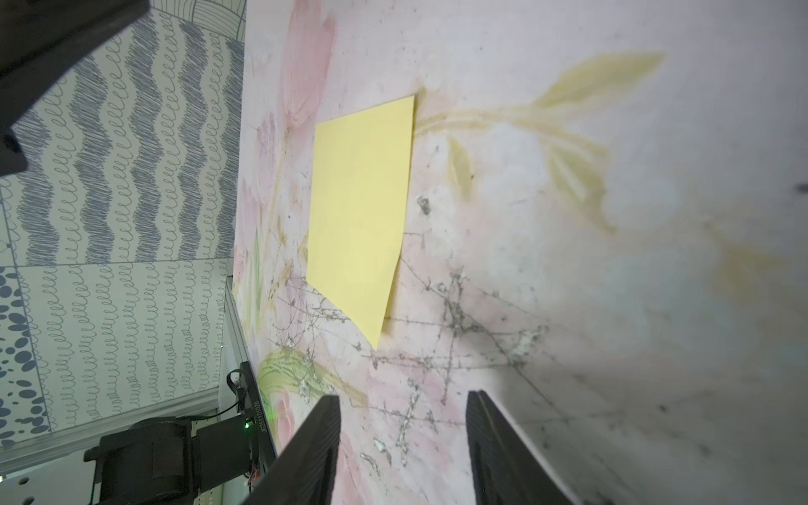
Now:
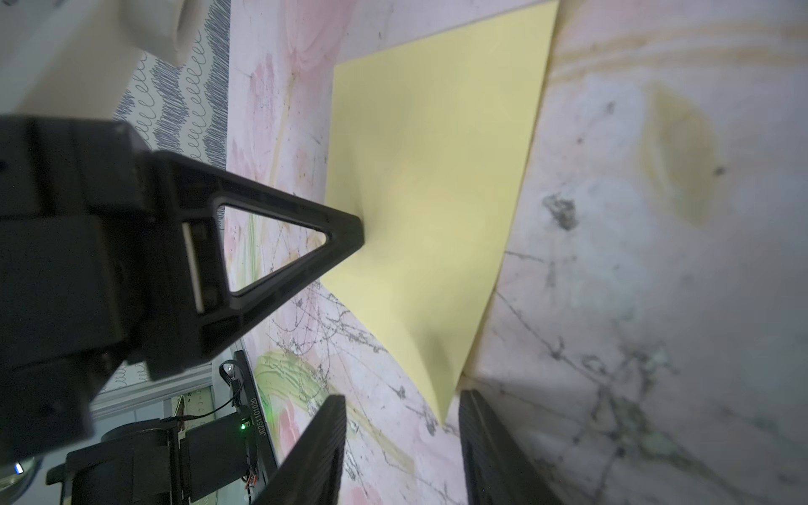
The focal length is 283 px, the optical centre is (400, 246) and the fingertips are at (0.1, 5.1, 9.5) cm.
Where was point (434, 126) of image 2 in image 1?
[368, 162]
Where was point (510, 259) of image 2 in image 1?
[406, 237]
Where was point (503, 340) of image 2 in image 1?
[406, 287]
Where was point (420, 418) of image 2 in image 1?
[369, 360]
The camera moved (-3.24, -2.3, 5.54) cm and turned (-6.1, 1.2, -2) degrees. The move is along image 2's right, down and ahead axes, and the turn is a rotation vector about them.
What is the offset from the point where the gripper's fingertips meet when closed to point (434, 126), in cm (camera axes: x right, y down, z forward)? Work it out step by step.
Same point in image 1: (368, 162)
Lens distortion: small
With the camera's turn undone = (368, 162) rotated by (6.1, -1.2, 2) degrees = (364, 127)
Disparity in x = 364 - 434 = -70 px
Pixels from centre = 364 - 400 = -36 px
Depth = (focal length × move right - pixels from centre × move ahead) / disparity = (283 × (-3.24) - (-36) × 5.54) / (-70) = (-916.92 - (-199.44)) / (-70) = -717.48 / (-70) = 10.2 cm
Right of the camera ≈ 1.3 cm
Down from the camera ≈ -4.1 cm
Offset = (right, down, depth) - fingertips = (1.3, -4.1, 10.2) - (0.1, 5.1, 9.5) = (1.2, -9.2, 0.7) cm
Between the fingers? no
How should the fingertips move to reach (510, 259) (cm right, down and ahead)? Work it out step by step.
Same point in image 1: (406, 237)
Lens distortion: small
With the camera's turn undone = (406, 237) rotated by (6.1, -1.2, 2) degrees = (401, 207)
Disparity in x = 401 - 510 = -109 px
Pixels from centre = 401 - 400 = 1 px
Depth = (focal length × move right - pixels from centre × move ahead) / disparity = (283 × (-3.24) - 1 × 5.54) / (-109) = (-916.92 - 5.54) / (-109) = -922.46 / (-109) = 8.5 cm
Right of the camera = (x - centre x) × depth / focal length = (510 - 400) × 8.5 / 283 = 3.3 cm
Down from the camera = (y - centre y) × depth / focal length = (259 - 246) × 8.5 / 283 = 0.4 cm
Offset = (right, down, depth) - fingertips = (3.3, 0.4, 8.5) - (0.1, 5.1, 9.5) = (3.2, -4.7, -1.0) cm
Between the fingers? no
